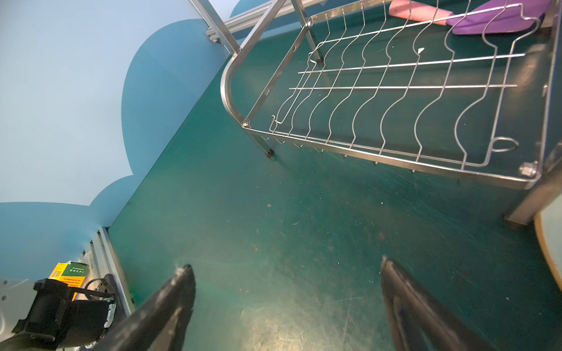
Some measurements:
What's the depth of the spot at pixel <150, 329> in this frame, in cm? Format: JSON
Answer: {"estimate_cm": 6.7}
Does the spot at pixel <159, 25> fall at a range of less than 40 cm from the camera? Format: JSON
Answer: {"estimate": false}
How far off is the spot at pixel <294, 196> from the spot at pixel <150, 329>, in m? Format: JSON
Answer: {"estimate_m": 0.243}
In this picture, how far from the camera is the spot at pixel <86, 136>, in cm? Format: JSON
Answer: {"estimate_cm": 53.2}
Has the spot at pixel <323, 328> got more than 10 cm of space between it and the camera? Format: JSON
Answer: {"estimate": true}
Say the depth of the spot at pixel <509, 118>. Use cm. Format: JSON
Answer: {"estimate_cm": 21.1}
